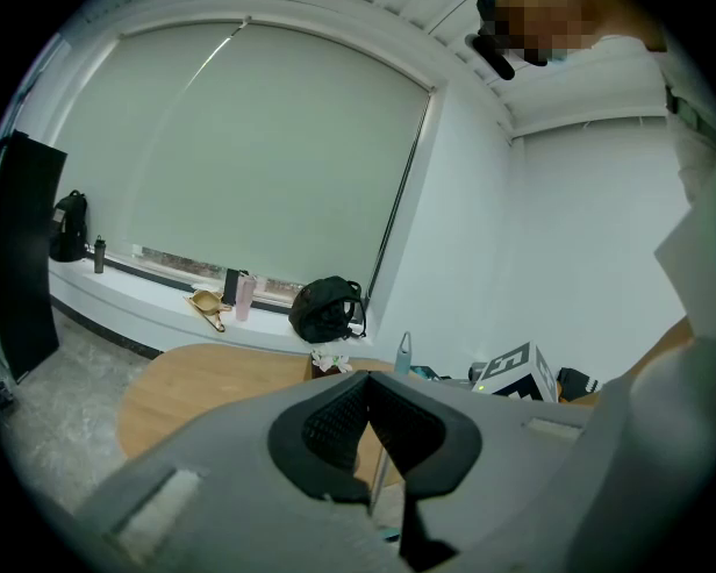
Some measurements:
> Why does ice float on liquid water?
Ice floats because it is less dense than liquid water.
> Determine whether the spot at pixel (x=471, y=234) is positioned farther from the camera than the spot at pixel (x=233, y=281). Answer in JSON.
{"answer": true}
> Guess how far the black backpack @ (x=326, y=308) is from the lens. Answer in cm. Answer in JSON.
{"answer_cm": 87}
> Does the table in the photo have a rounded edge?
Yes, the table has a rounded edge.
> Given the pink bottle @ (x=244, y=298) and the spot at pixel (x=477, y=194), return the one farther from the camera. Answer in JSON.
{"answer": "spot at pixel (x=477, y=194)"}
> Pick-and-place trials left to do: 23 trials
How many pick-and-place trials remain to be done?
23 trials
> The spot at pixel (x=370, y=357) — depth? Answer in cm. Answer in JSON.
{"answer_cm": 108}
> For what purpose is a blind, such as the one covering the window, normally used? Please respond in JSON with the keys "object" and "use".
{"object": "blind", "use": "blocking light and providing privacy"}
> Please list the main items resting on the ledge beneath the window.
Black backpacks, bottles and a tan bag-like item
